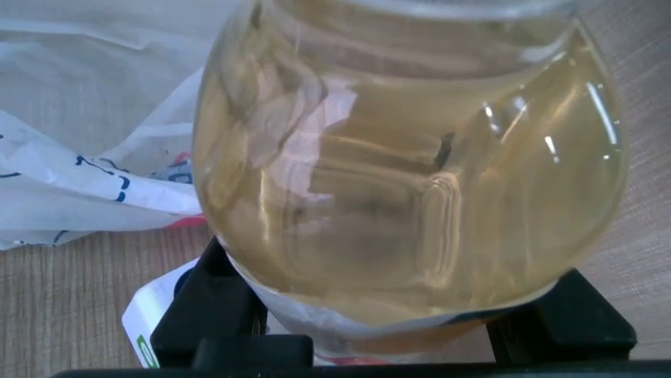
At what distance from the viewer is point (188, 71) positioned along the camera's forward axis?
24.5 cm

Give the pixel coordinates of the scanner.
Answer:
(168, 315)

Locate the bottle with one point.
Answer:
(409, 168)

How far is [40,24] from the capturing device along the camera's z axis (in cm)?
20.6

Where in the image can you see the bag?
[84,116]
